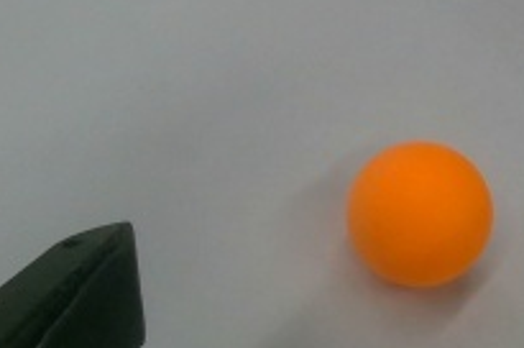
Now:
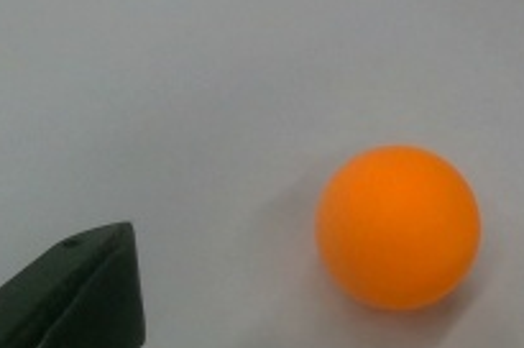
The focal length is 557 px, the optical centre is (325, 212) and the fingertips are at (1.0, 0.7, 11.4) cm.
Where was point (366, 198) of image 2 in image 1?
[392, 188]
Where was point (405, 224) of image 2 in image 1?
[427, 212]
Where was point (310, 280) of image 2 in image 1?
[334, 266]
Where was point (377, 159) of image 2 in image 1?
[402, 154]
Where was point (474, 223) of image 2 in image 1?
[488, 214]
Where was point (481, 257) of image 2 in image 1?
[492, 247]
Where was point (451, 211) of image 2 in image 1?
[467, 202]
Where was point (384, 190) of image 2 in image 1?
[409, 182]
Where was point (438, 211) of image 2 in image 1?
[456, 201]
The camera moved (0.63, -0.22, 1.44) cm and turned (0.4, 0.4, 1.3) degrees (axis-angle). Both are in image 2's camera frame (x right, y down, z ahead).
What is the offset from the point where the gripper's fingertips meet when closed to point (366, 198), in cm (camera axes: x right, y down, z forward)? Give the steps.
Same point in image 1: (392, 188)
Lens distortion: small
With the camera's turn undone = (392, 188) rotated by (-0.4, -0.4, -1.3) degrees = (388, 190)
Disparity in x = 388 - 366 = 22 px
Pixels from centre = 388 - 325 = 63 px
Depth = (focal length · move right - pixels from centre · move ahead) / disparity = (557 · 0.63 - 63 · 1.44) / 22 = (350.91 - 90.72) / 22 = 260.19 / 22 = 11.8 cm
Right of the camera = (x - centre x) · depth / focal length = (366 - 325) · 11.8 / 557 = 0.9 cm
Down from the camera = (y - centre y) · depth / focal length = (198 - 212) · 11.8 / 557 = -0.3 cm
From the fingertips = (right, down, depth) - fingertips = (0.9, -0.3, 11.8) - (1.0, 0.7, 11.4) = (-0.1, -1.0, 0.4) cm
Is that point where the fingertips would close? maybe
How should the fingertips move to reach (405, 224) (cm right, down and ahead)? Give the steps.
Same point in image 1: (427, 212)
Lens distortion: small
With the camera's turn undone = (427, 212) rotated by (-0.4, -0.4, -1.3) degrees = (423, 214)
Disparity in x = 423 - 405 = 18 px
Pixels from centre = 423 - 325 = 98 px
Depth = (focal length · move right - pixels from centre · move ahead) / disparity = (557 · 0.63 - 98 · 1.44) / 18 = (350.91 - 141.12) / 18 = 209.79 / 18 = 11.7 cm
Right of the camera = (x - centre x) · depth / focal length = (405 - 325) · 11.7 / 557 = 1.7 cm
Down from the camera = (y - centre y) · depth / focal length = (224 - 212) · 11.7 / 557 = 0.3 cm
From the fingertips = (right, down, depth) - fingertips = (1.7, 0.3, 11.7) - (1.0, 0.7, 11.4) = (0.7, -0.4, 0.3) cm
Is that point where the fingertips would close? yes
